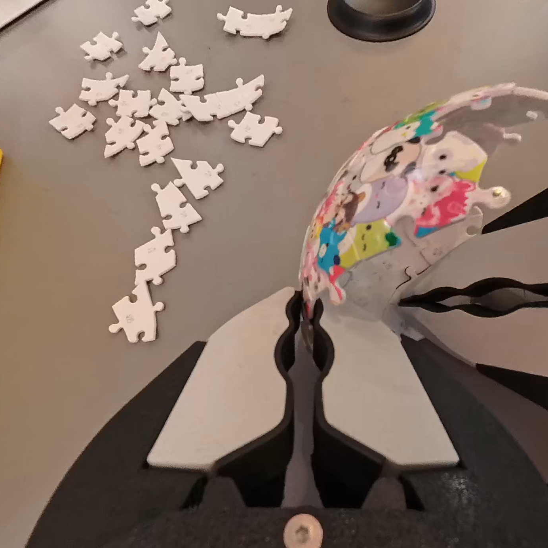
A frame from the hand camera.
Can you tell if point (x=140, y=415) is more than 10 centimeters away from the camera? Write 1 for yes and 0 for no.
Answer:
0
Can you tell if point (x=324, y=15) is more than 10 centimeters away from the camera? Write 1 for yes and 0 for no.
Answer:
1
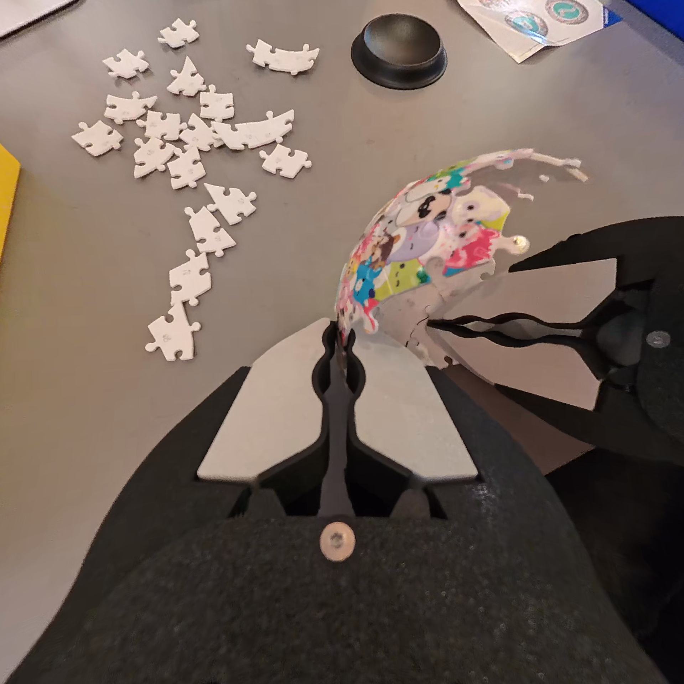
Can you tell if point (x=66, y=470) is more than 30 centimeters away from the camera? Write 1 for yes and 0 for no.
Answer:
0
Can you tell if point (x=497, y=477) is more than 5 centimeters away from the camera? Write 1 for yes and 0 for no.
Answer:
1
